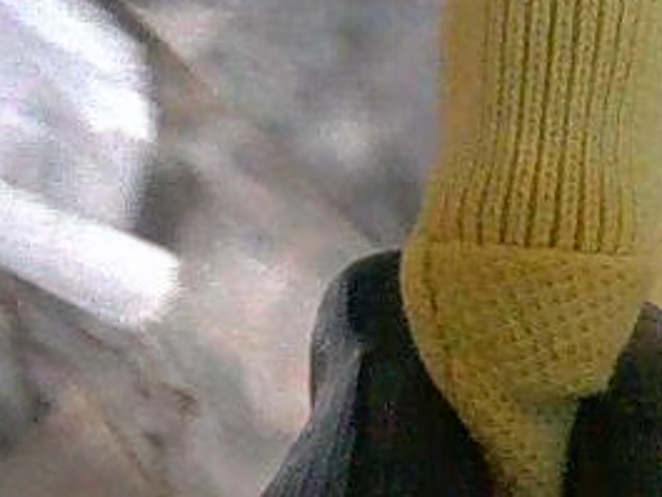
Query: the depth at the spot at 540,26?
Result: 0.063 m
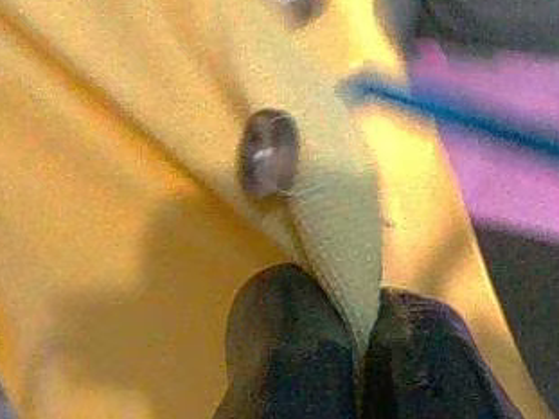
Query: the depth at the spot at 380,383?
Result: 0.073 m
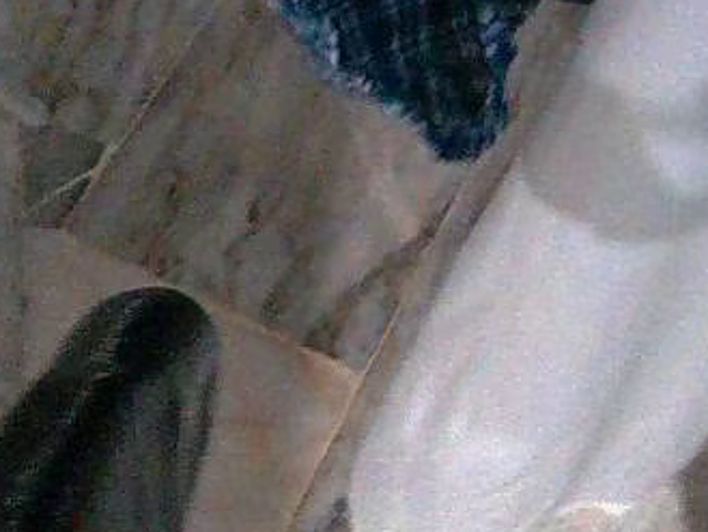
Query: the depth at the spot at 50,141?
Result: 0.826 m
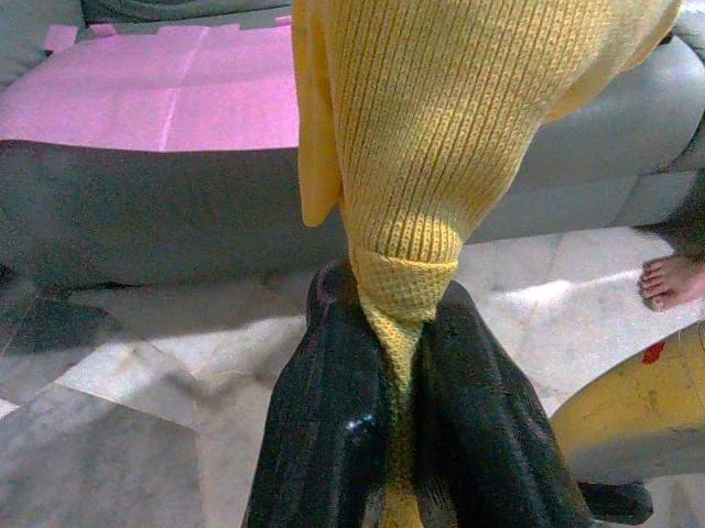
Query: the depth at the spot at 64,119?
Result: 0.617 m
